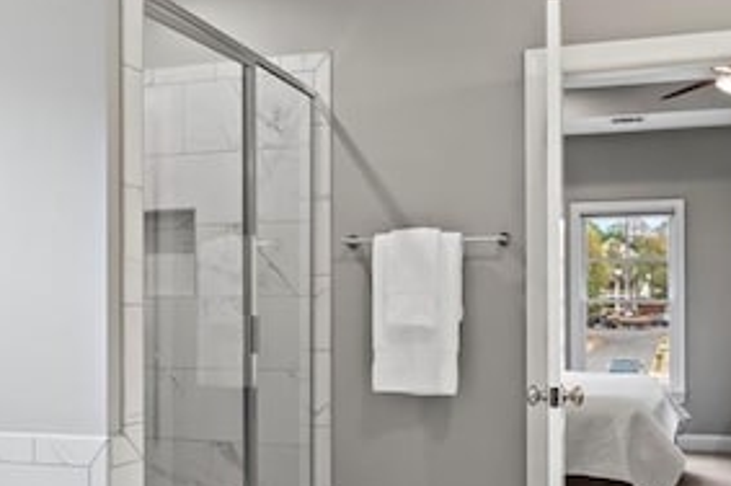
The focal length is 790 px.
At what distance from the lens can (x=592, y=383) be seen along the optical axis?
456 cm

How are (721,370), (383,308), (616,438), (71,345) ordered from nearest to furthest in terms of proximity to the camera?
(71,345)
(383,308)
(616,438)
(721,370)

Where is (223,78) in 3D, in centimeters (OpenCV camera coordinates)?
(-48, -56, 300)

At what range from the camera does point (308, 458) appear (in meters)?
3.07

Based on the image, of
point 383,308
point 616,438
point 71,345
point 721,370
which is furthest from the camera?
point 721,370

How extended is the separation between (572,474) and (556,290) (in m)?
2.24

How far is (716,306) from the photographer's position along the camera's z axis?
21.5 feet

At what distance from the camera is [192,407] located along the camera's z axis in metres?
2.89

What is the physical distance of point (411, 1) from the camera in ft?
10.2

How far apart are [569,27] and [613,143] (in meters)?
4.29

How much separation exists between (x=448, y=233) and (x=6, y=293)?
56.9 inches

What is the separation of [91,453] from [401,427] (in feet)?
4.36

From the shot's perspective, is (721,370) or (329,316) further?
(721,370)

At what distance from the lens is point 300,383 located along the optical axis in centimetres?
310

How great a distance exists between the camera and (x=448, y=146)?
3.00 meters

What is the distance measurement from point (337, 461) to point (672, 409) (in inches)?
99.9

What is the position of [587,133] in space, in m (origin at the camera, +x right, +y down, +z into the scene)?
(1.94, -0.93, 6.84)

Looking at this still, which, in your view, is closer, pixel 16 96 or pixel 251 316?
pixel 16 96

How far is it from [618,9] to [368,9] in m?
0.94

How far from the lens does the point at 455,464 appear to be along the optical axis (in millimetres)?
2871

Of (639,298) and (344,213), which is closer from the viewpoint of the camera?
(344,213)

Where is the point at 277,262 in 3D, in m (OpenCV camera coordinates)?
(-0.32, 0.09, 3.08)

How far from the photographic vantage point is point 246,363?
2.93 m
